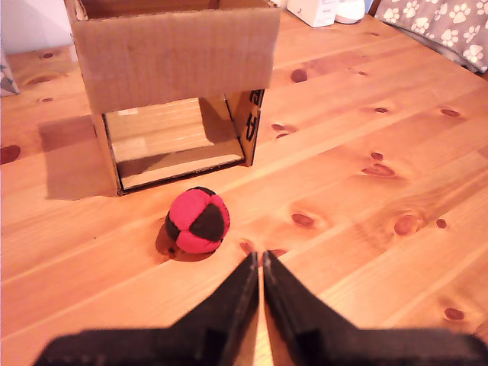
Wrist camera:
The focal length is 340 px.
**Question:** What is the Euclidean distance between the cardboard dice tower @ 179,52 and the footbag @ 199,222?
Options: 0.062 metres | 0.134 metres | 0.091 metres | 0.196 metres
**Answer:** 0.134 metres

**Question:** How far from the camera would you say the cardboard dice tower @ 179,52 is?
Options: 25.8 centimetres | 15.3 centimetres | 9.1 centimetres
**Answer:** 25.8 centimetres

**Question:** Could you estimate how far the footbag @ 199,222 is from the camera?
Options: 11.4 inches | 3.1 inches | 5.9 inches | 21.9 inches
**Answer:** 11.4 inches

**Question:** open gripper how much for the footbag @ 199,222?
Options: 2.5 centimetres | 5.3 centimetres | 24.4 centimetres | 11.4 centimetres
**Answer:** 5.3 centimetres

